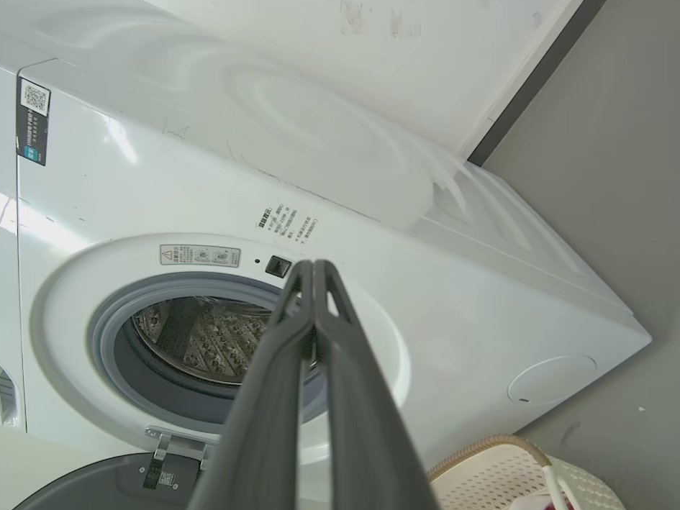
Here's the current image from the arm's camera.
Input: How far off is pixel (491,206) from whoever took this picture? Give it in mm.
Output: I'd estimate 612 millimeters.
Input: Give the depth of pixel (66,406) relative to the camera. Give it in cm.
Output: I'd estimate 48.8 centimeters.
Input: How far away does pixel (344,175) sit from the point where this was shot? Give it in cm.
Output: Its depth is about 38.2 centimeters.
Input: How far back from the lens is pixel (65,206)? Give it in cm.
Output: 29.7 centimeters from the camera.
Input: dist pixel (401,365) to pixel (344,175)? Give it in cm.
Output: I get 25.9 centimeters.
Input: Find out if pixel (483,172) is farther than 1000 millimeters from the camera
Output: No
